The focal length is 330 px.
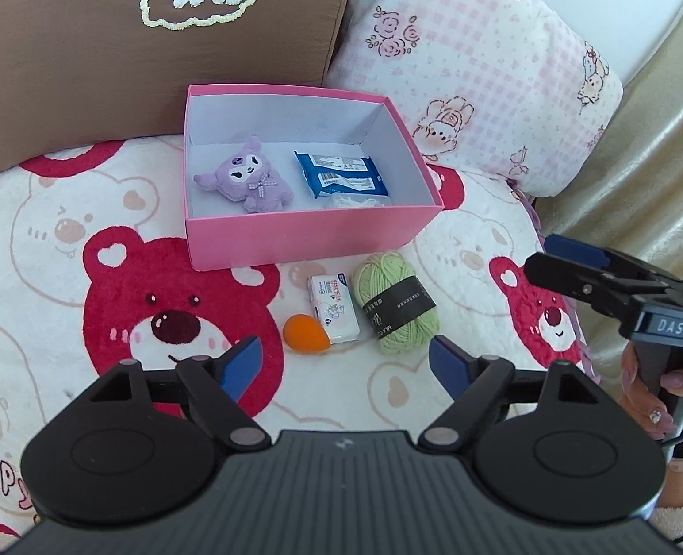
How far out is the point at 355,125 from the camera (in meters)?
0.478

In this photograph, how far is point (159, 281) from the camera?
0.332 metres

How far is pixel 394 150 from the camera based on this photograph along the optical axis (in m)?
0.444

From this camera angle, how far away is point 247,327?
1.145 feet

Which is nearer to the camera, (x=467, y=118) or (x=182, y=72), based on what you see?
(x=182, y=72)

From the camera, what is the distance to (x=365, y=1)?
346 mm

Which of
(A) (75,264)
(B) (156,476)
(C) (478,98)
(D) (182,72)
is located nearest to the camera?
(B) (156,476)

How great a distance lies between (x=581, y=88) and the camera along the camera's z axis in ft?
1.423

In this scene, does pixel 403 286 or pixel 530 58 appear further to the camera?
pixel 530 58

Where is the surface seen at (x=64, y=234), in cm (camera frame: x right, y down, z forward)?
(-35.0, -4.9, 30.5)

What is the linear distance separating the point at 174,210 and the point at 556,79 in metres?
0.664

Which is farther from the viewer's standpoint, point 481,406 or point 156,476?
point 481,406

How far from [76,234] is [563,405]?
0.467 meters

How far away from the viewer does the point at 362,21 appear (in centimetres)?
36.2

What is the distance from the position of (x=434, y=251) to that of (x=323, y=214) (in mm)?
225

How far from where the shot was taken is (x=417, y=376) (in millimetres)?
383

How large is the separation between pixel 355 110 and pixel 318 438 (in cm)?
47.8

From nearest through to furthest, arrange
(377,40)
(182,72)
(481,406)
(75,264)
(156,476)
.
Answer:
(156,476) → (481,406) → (75,264) → (182,72) → (377,40)

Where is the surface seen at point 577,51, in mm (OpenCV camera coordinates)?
(434, -405, 373)

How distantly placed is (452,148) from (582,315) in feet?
1.912

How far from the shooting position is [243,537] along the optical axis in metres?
0.036

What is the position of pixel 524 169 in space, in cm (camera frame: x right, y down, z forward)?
(39.4, -22.7, 60.2)

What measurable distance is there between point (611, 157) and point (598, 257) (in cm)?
72.6
